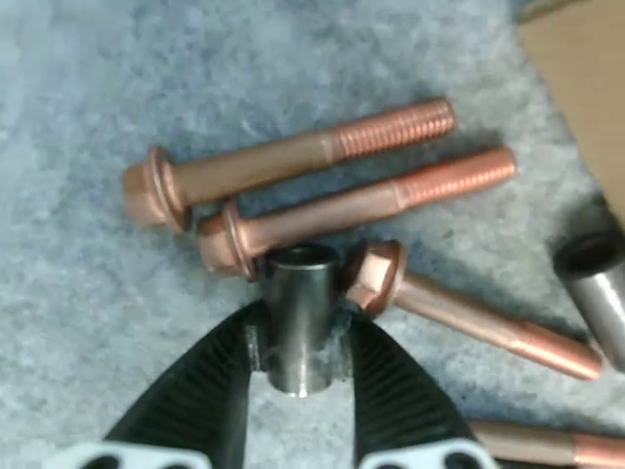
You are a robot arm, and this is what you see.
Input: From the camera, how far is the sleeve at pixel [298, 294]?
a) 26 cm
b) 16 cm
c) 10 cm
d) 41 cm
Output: c)
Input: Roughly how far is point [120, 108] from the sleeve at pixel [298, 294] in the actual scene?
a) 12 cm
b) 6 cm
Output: b)
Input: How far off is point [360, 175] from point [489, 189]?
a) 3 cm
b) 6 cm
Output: a)
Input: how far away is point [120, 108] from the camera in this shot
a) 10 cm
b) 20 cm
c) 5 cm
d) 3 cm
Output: a)
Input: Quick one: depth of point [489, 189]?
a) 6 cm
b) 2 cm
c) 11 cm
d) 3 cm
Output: c)
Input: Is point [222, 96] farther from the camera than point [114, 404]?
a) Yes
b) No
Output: b)
